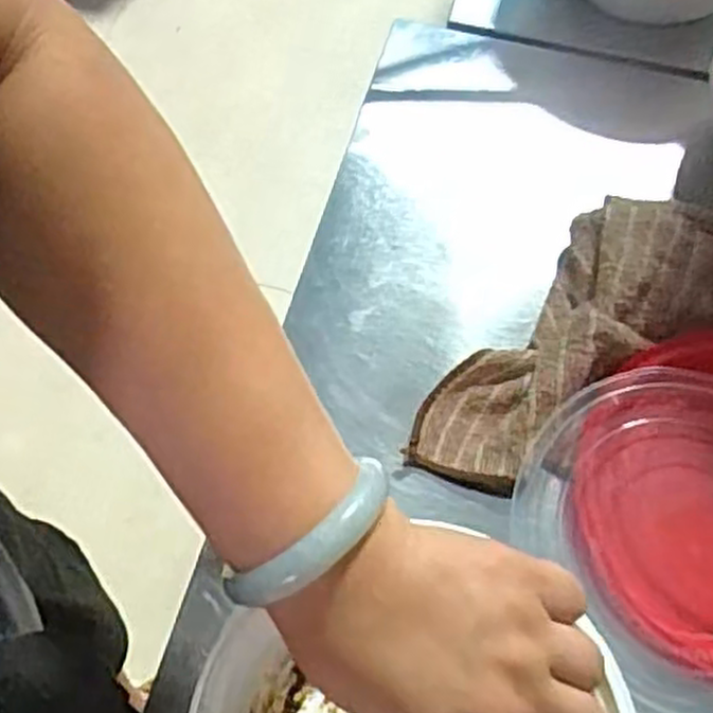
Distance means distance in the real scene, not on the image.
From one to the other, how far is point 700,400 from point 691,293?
0.060m

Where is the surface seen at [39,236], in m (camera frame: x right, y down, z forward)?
(-0.098, -0.037, 0.250)

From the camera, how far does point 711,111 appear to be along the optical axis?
54.2 cm

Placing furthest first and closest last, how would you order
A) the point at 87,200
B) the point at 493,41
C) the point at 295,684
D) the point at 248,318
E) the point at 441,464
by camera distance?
the point at 493,41, the point at 441,464, the point at 295,684, the point at 248,318, the point at 87,200

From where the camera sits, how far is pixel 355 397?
44.2 centimetres

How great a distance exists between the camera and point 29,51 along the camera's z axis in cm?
23.8

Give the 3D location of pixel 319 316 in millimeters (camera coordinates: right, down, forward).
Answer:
(-21, -23, 460)

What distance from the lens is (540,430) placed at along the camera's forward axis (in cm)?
41.0

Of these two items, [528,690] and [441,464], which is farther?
[441,464]

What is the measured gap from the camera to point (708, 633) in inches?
15.09

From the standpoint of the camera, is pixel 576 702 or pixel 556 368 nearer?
pixel 576 702

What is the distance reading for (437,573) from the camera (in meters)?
0.292

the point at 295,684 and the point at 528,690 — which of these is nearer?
the point at 528,690

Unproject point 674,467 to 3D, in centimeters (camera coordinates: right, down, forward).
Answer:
(15.6, 5.4, 41.1)

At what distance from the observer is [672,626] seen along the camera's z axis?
15.11 inches

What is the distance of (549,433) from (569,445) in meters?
0.013

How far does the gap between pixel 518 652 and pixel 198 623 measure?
244 millimetres

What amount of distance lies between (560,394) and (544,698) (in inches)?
6.19

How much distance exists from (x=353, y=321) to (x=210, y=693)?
0.207 meters

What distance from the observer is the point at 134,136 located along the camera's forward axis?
25.9 cm

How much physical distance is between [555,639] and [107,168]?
8.95 inches

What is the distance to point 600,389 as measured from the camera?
41.6cm

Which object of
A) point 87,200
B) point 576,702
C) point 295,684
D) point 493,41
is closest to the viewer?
point 87,200
